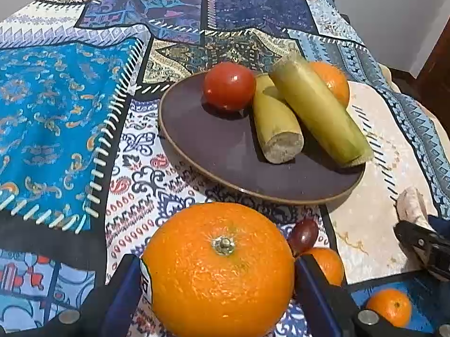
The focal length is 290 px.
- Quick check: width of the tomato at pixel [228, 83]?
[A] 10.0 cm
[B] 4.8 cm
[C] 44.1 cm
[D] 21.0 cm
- B
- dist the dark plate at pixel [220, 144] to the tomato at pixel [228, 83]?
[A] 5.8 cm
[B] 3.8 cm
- A
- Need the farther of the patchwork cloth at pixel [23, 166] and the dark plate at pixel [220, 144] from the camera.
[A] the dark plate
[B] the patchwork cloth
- A
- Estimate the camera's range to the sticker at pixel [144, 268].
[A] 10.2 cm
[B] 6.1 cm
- A
